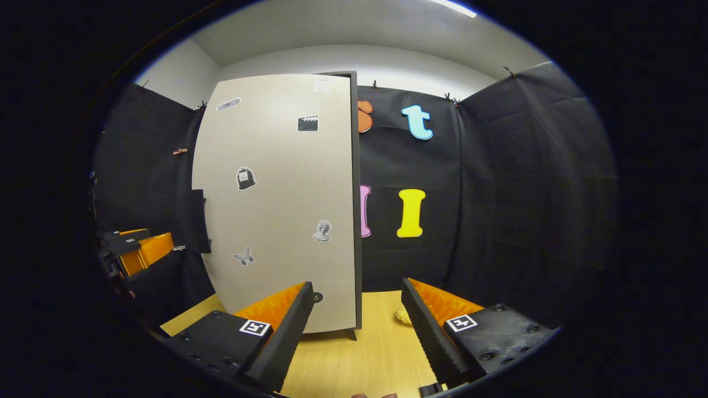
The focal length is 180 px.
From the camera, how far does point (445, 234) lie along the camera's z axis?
2.723ft

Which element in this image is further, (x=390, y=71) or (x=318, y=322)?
(x=390, y=71)

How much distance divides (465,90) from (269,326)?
1.51 meters

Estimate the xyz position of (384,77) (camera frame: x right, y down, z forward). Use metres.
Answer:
(0.187, -0.840, 0.844)

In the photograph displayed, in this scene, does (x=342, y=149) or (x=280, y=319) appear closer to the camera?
(x=280, y=319)

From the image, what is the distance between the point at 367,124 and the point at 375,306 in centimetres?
91.5

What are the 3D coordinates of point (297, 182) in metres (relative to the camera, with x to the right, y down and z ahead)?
(-0.100, -0.032, 0.300)

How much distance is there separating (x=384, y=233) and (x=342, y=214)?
55.1 centimetres

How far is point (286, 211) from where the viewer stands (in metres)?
0.30

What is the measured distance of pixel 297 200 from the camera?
0.989ft

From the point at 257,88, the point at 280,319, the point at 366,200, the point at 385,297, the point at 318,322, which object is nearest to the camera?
the point at 280,319

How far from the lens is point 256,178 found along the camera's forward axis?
0.920 feet

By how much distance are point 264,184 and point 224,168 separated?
0.293 feet

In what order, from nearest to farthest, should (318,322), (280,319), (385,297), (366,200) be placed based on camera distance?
(280,319)
(318,322)
(385,297)
(366,200)

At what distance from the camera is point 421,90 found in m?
0.85

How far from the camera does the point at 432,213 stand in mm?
827

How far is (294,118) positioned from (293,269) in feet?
1.07

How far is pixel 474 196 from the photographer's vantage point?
2.419 ft

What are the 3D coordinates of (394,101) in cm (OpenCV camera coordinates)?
(22.1, -60.3, 82.0)

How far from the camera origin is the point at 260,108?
0.884ft

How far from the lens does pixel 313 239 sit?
309 millimetres

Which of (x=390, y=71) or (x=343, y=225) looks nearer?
(x=343, y=225)

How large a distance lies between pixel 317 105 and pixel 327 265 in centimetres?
35.2
